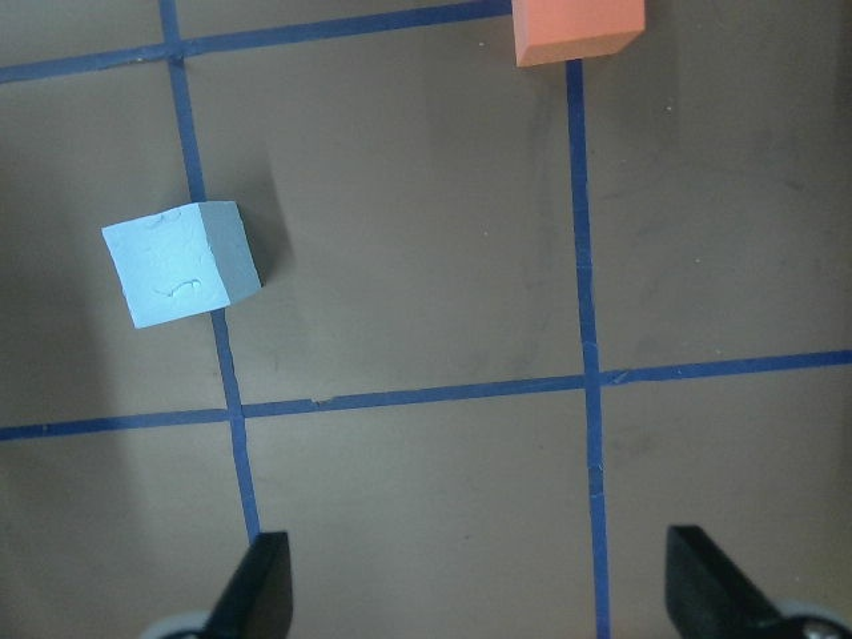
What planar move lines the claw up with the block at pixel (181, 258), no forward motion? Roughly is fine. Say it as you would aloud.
fifteen centimetres left, then seven centimetres up

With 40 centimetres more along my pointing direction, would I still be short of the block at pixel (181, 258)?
nope

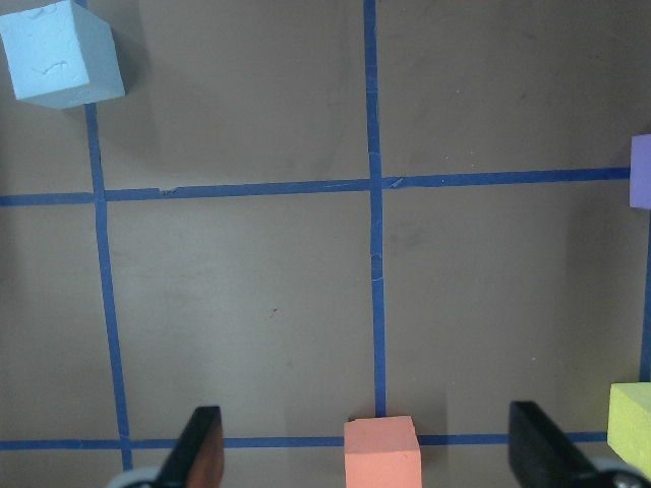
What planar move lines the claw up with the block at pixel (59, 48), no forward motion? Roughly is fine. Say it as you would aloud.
twenty-one centimetres left, then eighteen centimetres up

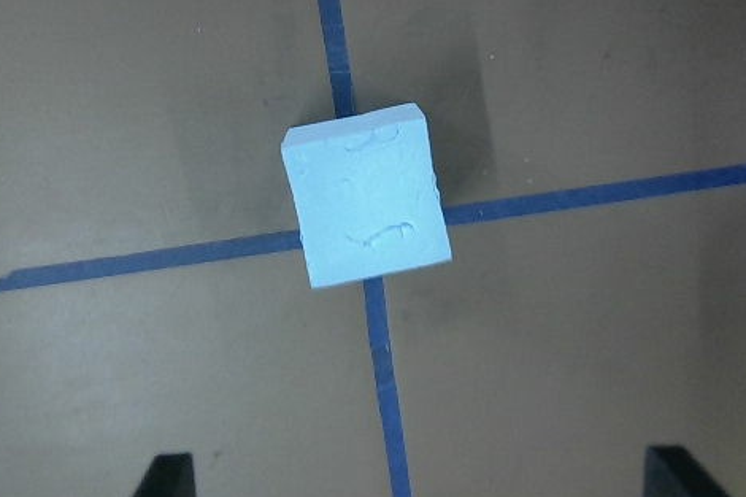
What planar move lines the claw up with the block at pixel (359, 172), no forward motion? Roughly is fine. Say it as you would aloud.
one centimetre left, then five centimetres up

